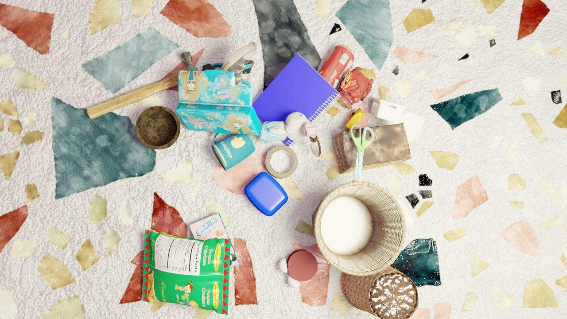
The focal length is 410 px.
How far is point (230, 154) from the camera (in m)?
1.10
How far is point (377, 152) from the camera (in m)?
1.09
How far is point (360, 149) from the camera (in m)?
1.03
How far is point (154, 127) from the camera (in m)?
1.11
